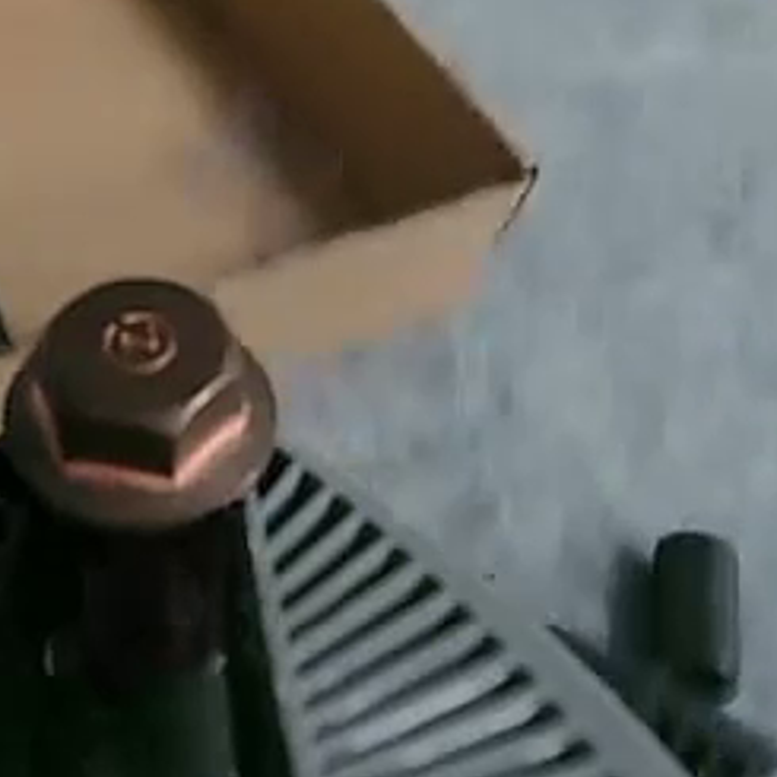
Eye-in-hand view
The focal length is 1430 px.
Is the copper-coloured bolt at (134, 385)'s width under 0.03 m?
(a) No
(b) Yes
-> b
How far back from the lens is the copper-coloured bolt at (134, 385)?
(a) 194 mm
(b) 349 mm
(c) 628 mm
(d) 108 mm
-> d
